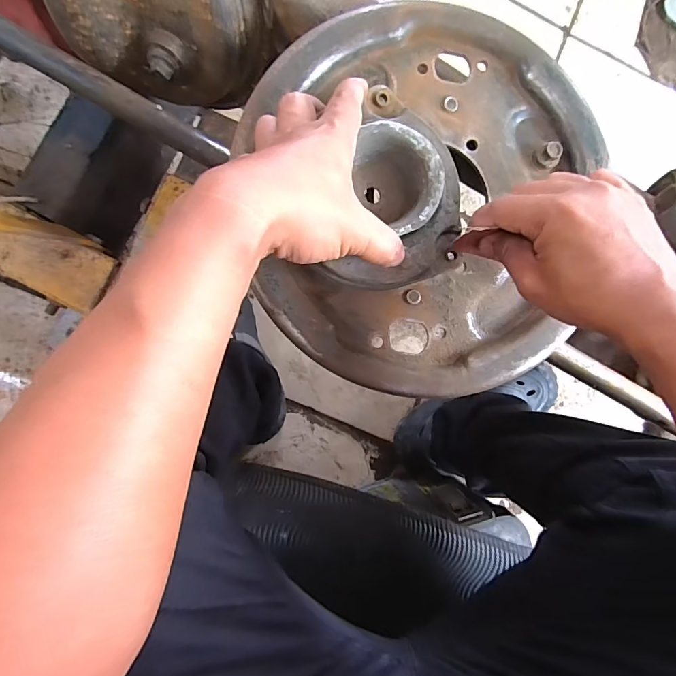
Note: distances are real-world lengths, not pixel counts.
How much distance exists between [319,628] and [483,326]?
246 millimetres

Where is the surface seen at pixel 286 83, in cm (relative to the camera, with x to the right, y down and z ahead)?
(-3.7, -18.6, 29.6)

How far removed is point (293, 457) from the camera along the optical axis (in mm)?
657

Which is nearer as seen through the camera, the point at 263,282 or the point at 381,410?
the point at 263,282

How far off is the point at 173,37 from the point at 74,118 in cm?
21.2

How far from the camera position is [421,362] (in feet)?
1.042

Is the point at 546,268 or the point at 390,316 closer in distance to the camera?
the point at 546,268

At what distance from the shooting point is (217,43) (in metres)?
0.326

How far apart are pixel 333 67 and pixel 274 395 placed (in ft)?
1.242

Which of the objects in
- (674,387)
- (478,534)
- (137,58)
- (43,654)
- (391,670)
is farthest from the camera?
(478,534)

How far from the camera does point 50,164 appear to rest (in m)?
0.464

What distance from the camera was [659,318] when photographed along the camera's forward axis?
0.207m

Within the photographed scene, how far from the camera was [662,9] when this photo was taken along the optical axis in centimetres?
71.3

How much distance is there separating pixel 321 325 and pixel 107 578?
0.195 meters

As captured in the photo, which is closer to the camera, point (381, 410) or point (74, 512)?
point (74, 512)

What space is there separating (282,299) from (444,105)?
0.200 metres

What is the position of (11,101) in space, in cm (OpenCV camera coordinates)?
(-47.2, -34.3, 59.8)

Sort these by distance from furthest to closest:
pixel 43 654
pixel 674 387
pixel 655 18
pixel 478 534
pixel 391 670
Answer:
pixel 655 18
pixel 478 534
pixel 391 670
pixel 674 387
pixel 43 654

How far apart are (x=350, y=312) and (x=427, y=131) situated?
14.1 centimetres

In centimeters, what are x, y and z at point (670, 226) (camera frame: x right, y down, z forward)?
(29.4, -9.9, 35.4)

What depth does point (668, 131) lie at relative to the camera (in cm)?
74.0

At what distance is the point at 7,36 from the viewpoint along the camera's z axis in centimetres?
28.7

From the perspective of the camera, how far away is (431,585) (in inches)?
16.50
